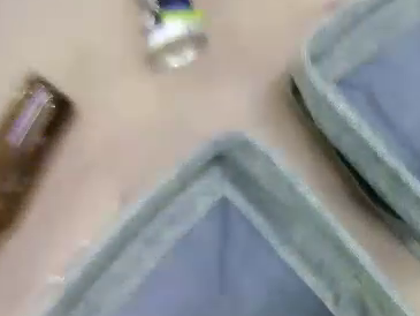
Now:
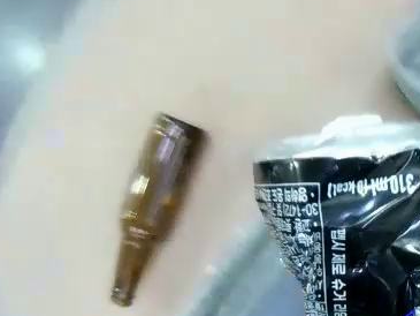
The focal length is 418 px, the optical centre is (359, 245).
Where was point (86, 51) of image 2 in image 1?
out of view
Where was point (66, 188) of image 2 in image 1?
out of view
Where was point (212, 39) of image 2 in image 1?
[105, 8]
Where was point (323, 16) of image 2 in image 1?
[230, 6]
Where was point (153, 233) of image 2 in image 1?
out of view
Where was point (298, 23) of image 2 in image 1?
[201, 8]
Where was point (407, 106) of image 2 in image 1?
[299, 119]
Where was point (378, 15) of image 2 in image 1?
[287, 17]
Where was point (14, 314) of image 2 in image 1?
out of view
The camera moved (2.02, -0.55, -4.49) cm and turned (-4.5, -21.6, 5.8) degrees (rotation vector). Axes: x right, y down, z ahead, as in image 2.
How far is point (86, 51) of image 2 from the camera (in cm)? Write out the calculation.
Same point in image 1: out of view, so can't triangulate
Depth: about 38.1 cm
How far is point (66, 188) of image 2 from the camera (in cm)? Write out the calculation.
Same point in image 1: out of view, so can't triangulate
Depth: about 39.7 cm
